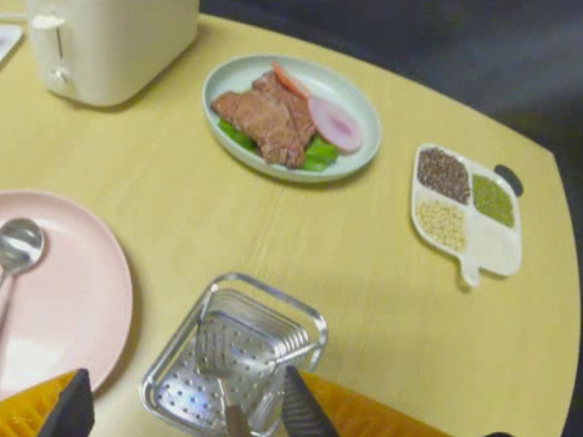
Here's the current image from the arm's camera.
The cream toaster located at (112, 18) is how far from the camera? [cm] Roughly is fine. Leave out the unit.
29
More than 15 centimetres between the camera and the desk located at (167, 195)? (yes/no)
yes
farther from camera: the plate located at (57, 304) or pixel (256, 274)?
pixel (256, 274)
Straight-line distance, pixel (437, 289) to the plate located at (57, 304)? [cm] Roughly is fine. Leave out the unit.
34
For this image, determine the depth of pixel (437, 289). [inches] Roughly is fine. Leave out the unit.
14
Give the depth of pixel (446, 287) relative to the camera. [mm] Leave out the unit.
372
